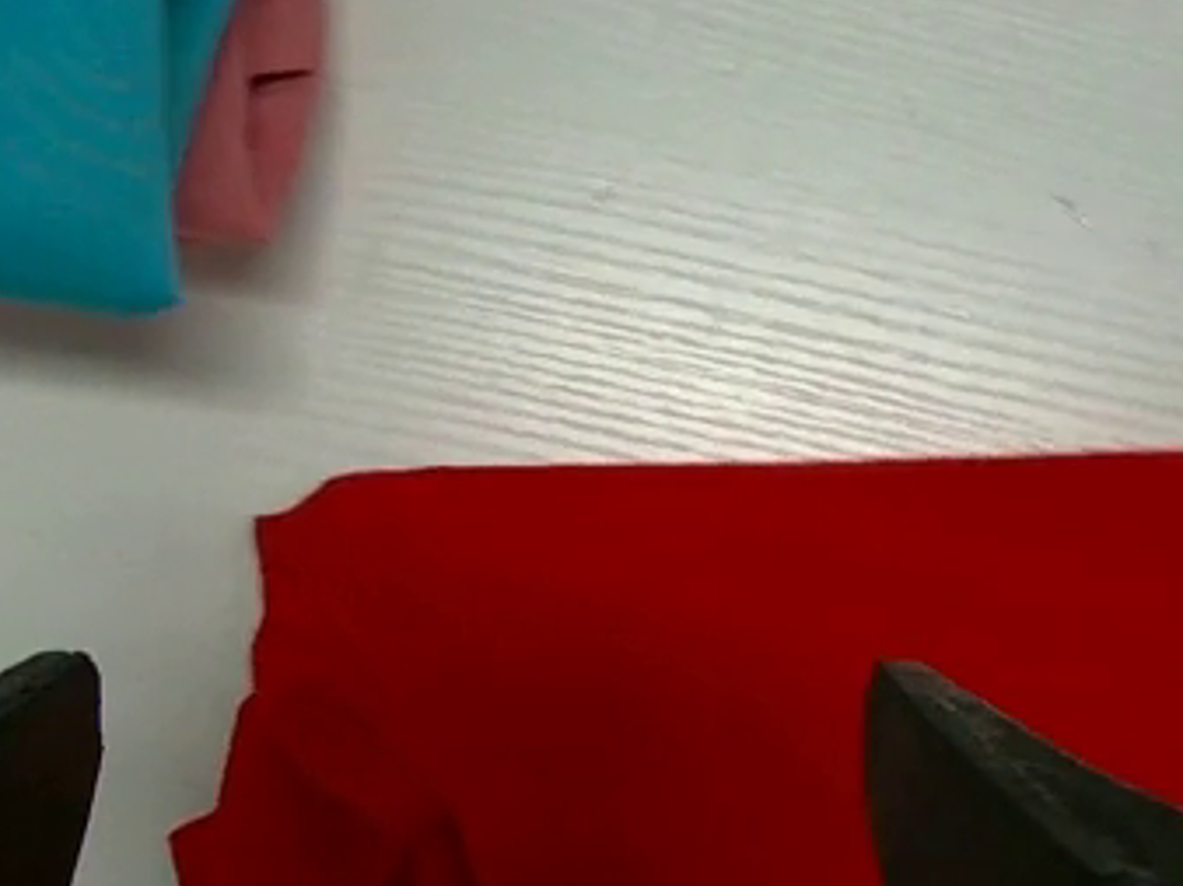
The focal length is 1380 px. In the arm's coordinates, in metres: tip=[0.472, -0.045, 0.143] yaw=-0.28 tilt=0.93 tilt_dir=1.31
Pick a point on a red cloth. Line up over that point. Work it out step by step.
Red cloth: pixel (554, 712)
Going straight down, the gripper lands at: (520, 648)
Gap right in the picture ≈ 0.007 m
Gap up in the picture ≈ -0.013 m
Picture right, in the arm's axes = (cos(yaw), sin(yaw)) = (cos(-0.28), sin(-0.28)) = (0.961, -0.276)
Picture up, in the arm's axes = (-sin(yaw), cos(yaw)) = (0.276, 0.961)
Move = gap right * picture right + gap up * picture up = 0.007 * (0.961, -0.276) + (-0.013) * (0.276, 0.961) = (0.003, -0.014) m
Goal = tip + move = (0.472, -0.045) + (0.003, -0.014) = (0.475, -0.059) m
Distance to move = sqrt(0.003^2 + (-0.014)^2) = 0.014 m
Lined up to begin with (within 0.02 m)? 0.014 < 0.02, so yes
